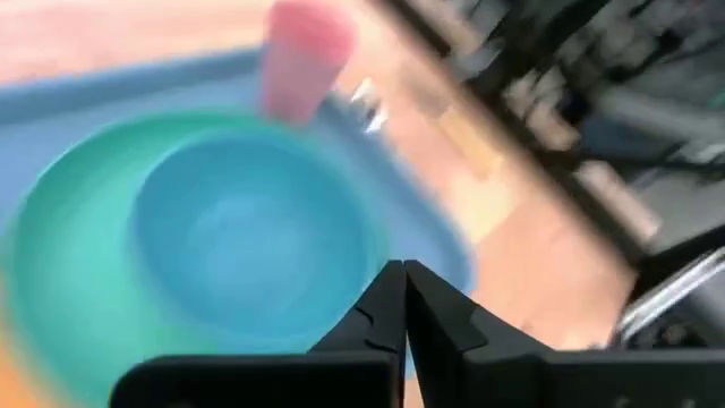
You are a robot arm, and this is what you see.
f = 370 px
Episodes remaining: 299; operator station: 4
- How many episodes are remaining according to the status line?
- 299 episodes
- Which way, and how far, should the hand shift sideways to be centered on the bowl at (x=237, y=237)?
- Left: 10.5 centimeters
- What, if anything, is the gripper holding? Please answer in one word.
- Nothing
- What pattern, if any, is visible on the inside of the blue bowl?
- None; it appears plain
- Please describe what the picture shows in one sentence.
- A blurry view past a black gripper shows a blue bowl on a larger green dish in a blue tray, with a pink cup nearby on a wooden-looking surface and dark equipment in the background.
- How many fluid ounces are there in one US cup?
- 8 fluid ounces
